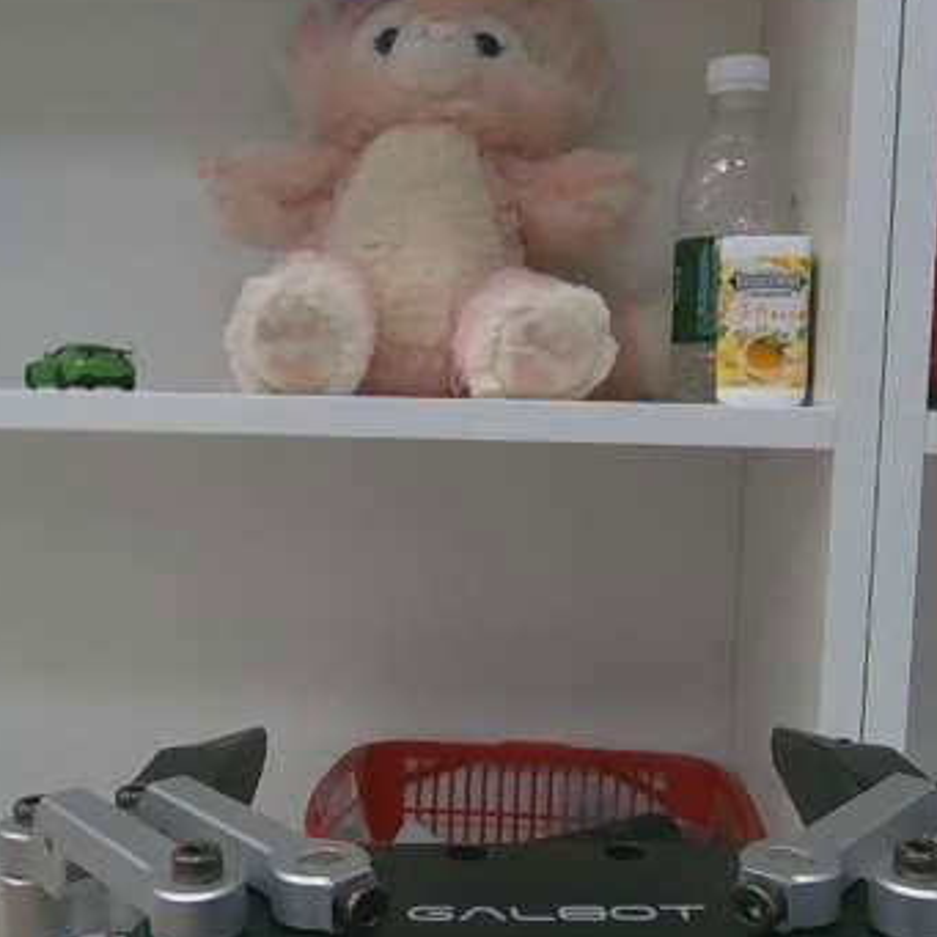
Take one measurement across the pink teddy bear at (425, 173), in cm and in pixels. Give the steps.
Actual span ≈ 24.1 cm
Edge pixels: (207, 168), (638, 178)
Span in pixels = √((638 − 207)² + (178 − 168)²) = 431 px
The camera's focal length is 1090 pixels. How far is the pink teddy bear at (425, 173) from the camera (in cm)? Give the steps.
Distance = focal length × actual span ÷ span in pixels = 1090 × 24.1 ÷ 431 = 60.9 cm
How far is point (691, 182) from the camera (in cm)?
56.5
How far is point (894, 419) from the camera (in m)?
0.46
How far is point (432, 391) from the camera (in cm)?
58.9
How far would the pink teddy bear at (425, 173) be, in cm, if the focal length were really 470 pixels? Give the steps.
Distance = focal length × actual span ÷ span in pixels = 470 × 24.1 ÷ 431 = 26.3 cm
